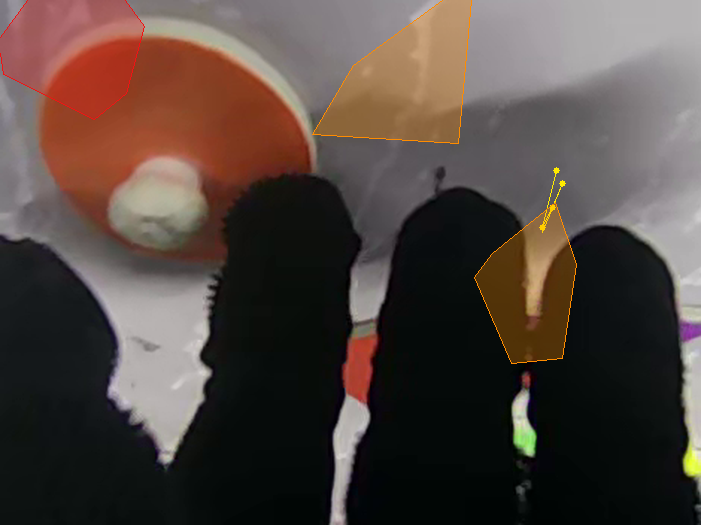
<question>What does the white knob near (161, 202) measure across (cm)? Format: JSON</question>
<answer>{"answer_cm": 1.5}</answer>
